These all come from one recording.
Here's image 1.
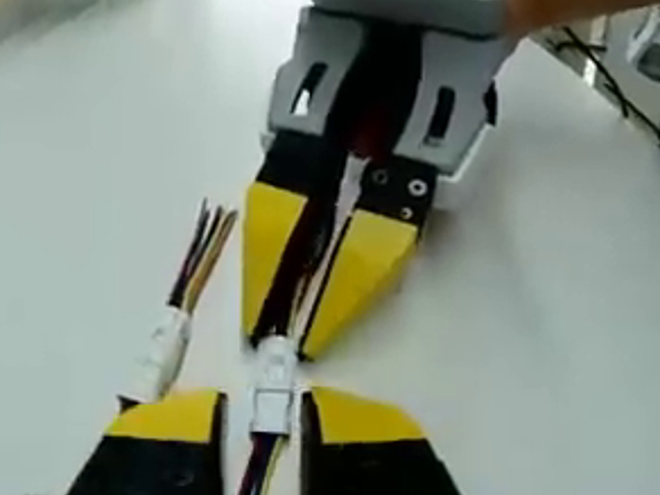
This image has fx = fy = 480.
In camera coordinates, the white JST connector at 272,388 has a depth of 129 mm.
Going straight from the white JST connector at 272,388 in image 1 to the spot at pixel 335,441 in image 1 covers 42 mm.
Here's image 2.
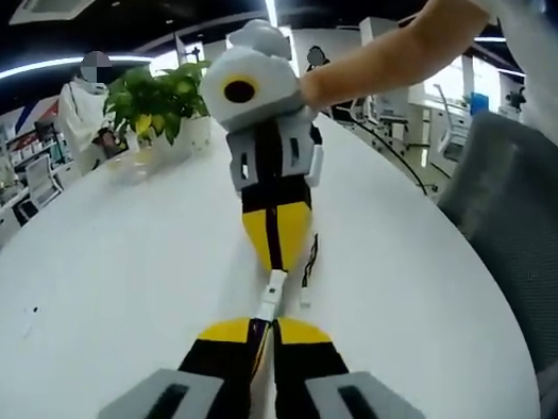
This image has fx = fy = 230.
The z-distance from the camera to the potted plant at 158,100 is 476 mm.
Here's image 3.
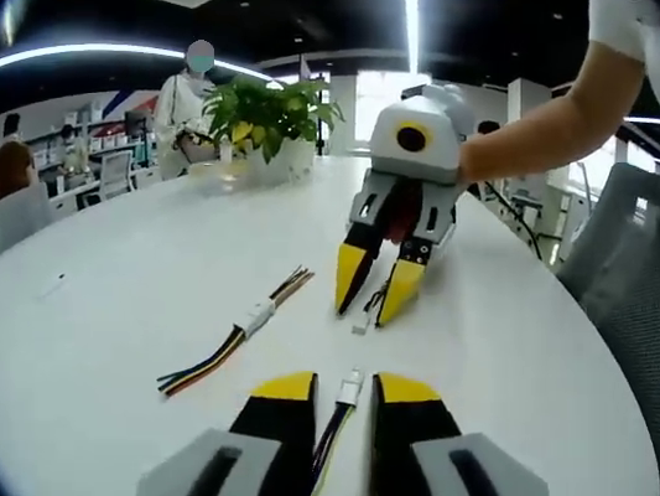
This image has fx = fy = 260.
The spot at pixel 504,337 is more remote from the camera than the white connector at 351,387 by 29 mm.
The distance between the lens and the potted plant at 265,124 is 556 mm.
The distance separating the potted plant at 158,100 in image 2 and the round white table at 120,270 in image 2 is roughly 457 mm.
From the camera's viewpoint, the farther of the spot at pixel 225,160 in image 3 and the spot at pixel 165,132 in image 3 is the spot at pixel 165,132 in image 3.
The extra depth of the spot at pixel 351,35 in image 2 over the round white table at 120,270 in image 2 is 3780 mm.
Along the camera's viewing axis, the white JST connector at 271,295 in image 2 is 131 mm out.
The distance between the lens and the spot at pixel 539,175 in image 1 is 230 mm.
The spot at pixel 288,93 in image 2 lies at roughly 153 mm from the camera.
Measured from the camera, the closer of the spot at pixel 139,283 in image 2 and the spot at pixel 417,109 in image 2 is the spot at pixel 139,283 in image 2.
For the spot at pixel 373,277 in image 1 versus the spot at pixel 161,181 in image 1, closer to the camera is the spot at pixel 373,277 in image 1.
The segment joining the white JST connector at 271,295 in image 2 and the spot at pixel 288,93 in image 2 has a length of 143 mm.
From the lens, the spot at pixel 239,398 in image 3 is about 113 mm away.
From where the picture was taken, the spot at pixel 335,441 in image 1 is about 90 mm away.
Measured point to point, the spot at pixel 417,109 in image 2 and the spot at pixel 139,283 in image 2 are 3593 mm apart.
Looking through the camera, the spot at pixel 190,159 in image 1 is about 227 mm away.
